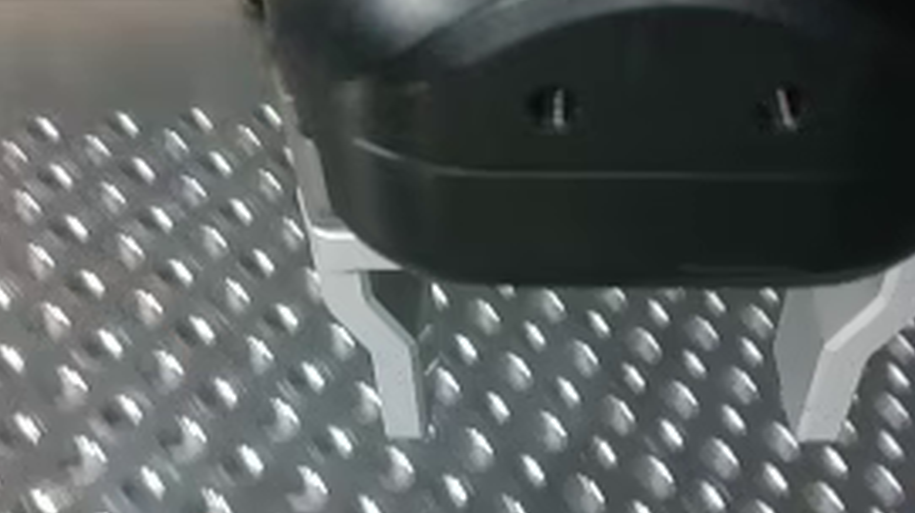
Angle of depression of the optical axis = 42°
